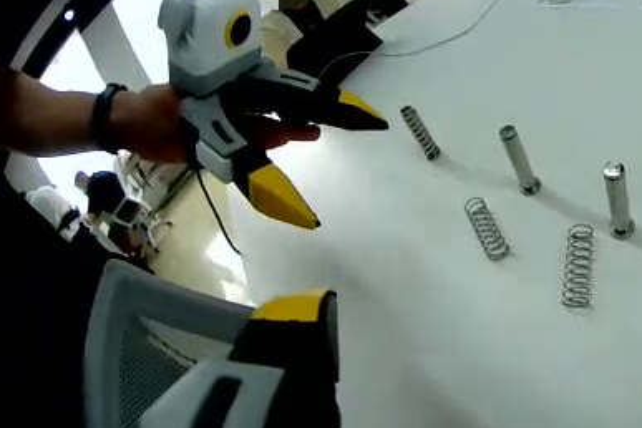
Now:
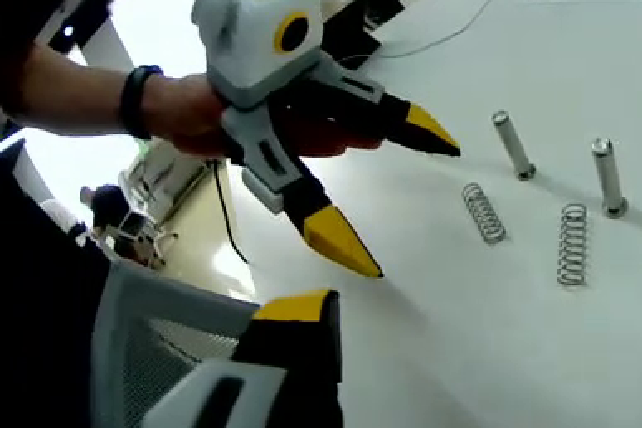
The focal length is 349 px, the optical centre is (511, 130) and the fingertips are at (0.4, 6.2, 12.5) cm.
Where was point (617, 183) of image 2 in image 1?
[627, 205]
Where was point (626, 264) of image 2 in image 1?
[632, 287]
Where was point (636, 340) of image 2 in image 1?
[639, 363]
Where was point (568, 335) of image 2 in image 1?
[571, 357]
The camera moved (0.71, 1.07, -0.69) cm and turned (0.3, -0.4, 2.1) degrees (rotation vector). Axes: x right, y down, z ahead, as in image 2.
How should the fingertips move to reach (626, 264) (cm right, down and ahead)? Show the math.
In image 1: (632, 287)
Lens distortion: too large to triangulate
Depth ≈ 18.2 cm
Right of the camera ≈ 6.6 cm
Down from the camera ≈ 7.7 cm
Offset = (right, down, depth) - fingertips = (6.6, 7.7, 18.2) - (0.4, 6.2, 12.5) = (6.2, 1.5, 5.7) cm
Would the fingertips close on that exact spot? no
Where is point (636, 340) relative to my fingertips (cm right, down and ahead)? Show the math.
In image 1: (639, 363)
Lens distortion: too large to triangulate
Depth ≈ 14.6 cm
Right of the camera ≈ 6.3 cm
Down from the camera ≈ 10.7 cm
Offset = (right, down, depth) - fingertips = (6.3, 10.7, 14.6) - (0.4, 6.2, 12.5) = (5.9, 4.5, 2.1) cm
Would the fingertips close on that exact spot? no
